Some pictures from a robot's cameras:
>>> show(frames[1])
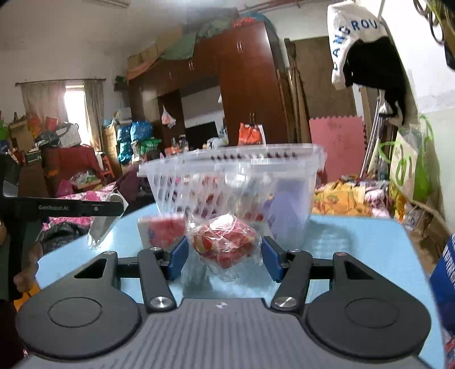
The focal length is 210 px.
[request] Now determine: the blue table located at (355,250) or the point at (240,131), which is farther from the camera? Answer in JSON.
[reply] {"answer": "point at (240,131)"}
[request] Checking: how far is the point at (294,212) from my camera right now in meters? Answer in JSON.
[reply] {"answer_m": 0.24}
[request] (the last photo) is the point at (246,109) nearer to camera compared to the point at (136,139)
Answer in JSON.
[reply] {"answer": true}
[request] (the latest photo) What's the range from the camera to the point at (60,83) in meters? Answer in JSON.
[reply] {"answer_m": 2.46}
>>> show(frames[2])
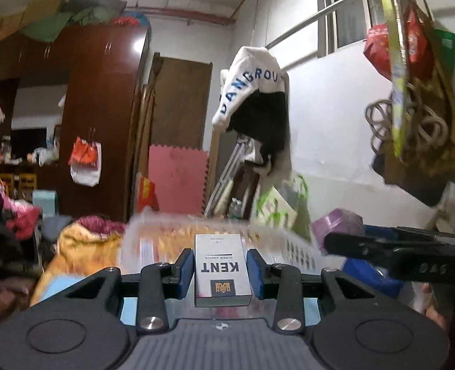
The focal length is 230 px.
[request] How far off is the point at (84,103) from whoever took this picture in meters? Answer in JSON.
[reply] {"answer_m": 1.95}
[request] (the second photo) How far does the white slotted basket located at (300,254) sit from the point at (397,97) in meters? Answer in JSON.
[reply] {"answer_m": 0.45}
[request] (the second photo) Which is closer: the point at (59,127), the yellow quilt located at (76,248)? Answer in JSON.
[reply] {"answer": "yellow quilt located at (76,248)"}
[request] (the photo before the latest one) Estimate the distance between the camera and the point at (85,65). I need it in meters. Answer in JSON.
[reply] {"answer_m": 2.78}
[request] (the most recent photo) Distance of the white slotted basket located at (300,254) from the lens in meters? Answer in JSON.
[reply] {"answer_m": 0.34}
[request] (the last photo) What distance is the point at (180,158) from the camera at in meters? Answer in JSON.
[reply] {"answer_m": 2.75}
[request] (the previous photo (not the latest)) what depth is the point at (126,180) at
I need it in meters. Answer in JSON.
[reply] {"answer_m": 1.30}
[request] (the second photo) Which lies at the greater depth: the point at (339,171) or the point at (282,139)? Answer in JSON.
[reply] {"answer": "point at (282,139)"}
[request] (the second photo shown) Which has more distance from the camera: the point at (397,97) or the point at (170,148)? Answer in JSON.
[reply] {"answer": "point at (170,148)"}
